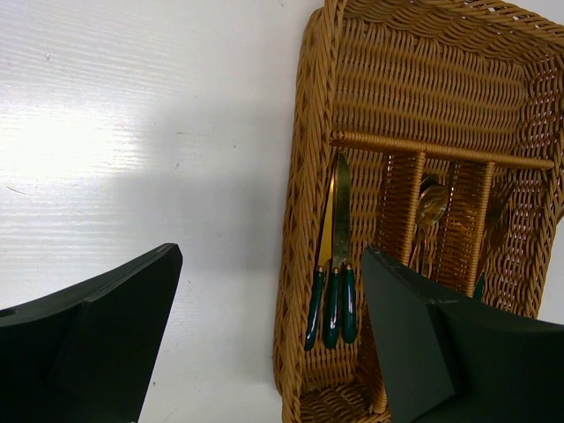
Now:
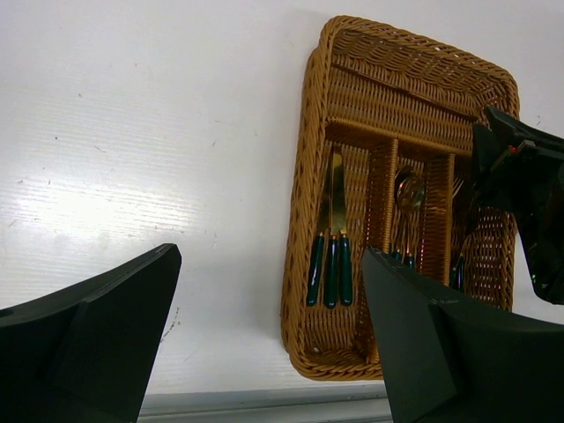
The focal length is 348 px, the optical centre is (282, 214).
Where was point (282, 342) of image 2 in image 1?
[275, 384]
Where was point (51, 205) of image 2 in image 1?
out of view
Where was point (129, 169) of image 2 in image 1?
[64, 213]
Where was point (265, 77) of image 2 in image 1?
[245, 61]
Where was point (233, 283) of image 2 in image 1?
[215, 332]
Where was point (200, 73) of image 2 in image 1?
[149, 62]
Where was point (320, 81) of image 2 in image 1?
[322, 76]
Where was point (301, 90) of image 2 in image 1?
[296, 75]
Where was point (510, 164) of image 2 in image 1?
moved
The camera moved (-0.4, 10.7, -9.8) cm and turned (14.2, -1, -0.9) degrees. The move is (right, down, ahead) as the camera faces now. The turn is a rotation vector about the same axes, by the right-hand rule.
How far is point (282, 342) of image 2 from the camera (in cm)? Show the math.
Same point in image 1: (275, 384)
Lens distortion: small
Corrected for the turn = (275, 384) rotated by (-14.2, 1, 0.9) degrees = (277, 508)
Parallax in y = 508 − 342 = 166 px
Pixels from centre = 508 − 214 = 294 px
Depth = (focal length × move down − pixels from centre × move ahead) / parallax = (348 × 10.7 − 294 × (-9.8)) / 166 = (3723.6 − (-2881.2)) / 166 = 6604.8 / 166 = 39.8 cm
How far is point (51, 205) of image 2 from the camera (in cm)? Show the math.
Same point in image 1: out of view, so can't triangulate
Estimated depth ≈ 33.1 cm
